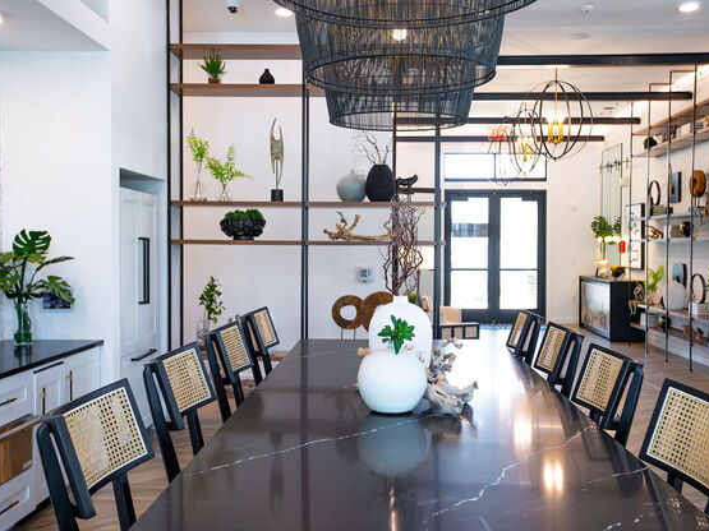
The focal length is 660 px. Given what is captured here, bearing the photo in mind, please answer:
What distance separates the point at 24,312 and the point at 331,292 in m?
2.53

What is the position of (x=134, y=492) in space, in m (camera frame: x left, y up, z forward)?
(1.14, -1.18, 3.46)

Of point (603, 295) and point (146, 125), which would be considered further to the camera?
point (603, 295)

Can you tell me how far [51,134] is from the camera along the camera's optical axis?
3.83m

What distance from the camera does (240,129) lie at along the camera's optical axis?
18.6 ft

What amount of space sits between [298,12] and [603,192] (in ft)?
34.1

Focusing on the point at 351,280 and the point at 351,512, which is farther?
the point at 351,280

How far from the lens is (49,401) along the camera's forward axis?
326 cm

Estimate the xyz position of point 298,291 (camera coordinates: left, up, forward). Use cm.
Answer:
(48, -22, 567)

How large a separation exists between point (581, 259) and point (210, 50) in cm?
817

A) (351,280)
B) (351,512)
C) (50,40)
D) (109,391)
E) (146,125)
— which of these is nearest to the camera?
(351,512)

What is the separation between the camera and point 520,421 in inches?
79.8

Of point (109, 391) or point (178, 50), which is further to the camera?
point (178, 50)

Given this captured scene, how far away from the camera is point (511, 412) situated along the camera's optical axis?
2143 millimetres

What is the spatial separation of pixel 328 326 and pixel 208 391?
10.5ft

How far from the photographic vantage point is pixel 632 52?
6872 mm

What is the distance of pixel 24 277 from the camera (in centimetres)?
381

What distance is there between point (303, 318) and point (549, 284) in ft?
23.8

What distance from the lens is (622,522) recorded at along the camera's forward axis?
1266mm

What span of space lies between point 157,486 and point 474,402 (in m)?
2.04

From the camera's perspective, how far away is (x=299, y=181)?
18.5 feet

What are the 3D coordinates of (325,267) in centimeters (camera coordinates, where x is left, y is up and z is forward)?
(25, -2, 560)

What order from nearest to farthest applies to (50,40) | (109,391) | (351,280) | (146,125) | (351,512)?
(351,512), (109,391), (50,40), (146,125), (351,280)
